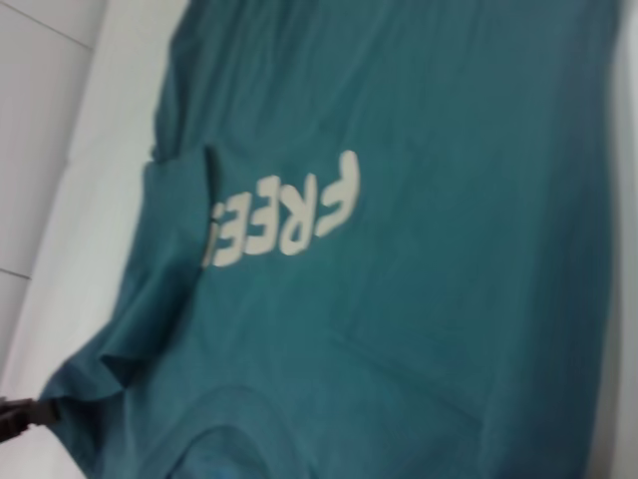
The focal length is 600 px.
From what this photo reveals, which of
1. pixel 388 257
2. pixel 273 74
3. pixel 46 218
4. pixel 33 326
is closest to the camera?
pixel 388 257

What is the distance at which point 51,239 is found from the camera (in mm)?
848

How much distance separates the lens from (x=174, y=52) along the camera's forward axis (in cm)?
60.3

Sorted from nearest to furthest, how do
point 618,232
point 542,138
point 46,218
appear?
point 618,232
point 542,138
point 46,218

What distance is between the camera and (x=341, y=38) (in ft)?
1.33

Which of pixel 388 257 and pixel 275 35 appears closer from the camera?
pixel 388 257

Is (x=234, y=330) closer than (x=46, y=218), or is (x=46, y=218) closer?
(x=234, y=330)

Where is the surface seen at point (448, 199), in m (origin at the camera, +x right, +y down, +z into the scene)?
(0.058, -0.020, 0.283)

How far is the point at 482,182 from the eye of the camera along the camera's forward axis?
0.884 ft

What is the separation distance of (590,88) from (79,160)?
2.516 ft

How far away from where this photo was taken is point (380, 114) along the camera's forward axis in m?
0.34

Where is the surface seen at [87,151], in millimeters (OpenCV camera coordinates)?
(-327, -126, 840)

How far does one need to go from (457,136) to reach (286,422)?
0.17m

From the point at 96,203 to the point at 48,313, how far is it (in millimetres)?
149

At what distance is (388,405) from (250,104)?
0.950 ft

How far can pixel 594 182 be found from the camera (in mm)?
231

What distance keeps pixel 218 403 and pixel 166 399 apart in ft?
0.23

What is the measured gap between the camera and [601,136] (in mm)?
235

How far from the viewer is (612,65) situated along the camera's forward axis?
0.24m

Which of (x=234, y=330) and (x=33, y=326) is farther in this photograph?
(x=33, y=326)

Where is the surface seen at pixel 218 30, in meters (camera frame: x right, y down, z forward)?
(-0.099, -0.199, 0.572)

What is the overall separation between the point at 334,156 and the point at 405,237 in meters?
0.09

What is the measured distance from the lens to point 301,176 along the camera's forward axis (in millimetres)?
393
